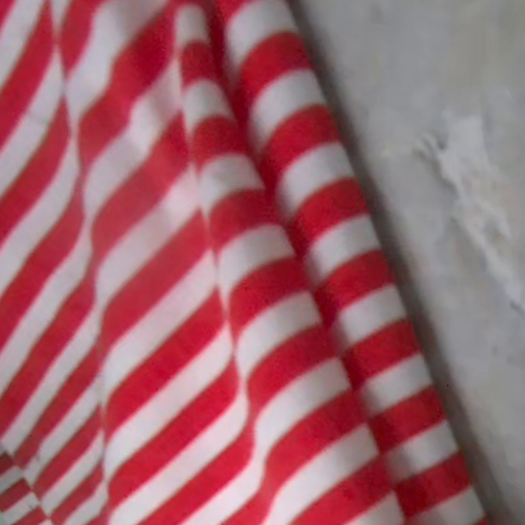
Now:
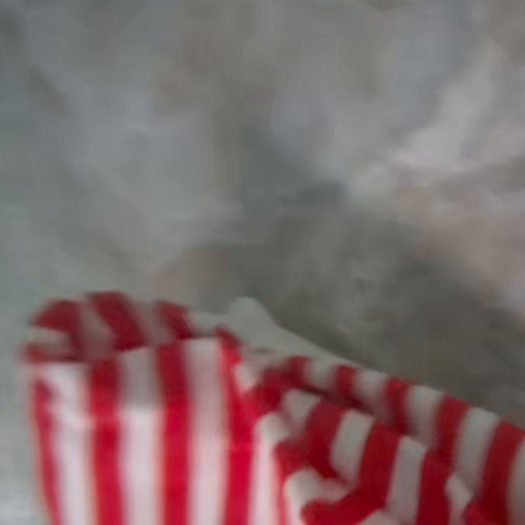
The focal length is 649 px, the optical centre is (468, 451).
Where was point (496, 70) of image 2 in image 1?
out of view
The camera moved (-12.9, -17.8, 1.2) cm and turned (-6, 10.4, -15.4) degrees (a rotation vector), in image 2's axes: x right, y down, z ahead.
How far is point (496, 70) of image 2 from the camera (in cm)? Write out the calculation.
In image 1: out of view, so can't triangulate
Depth by eye ~ 9.1 cm
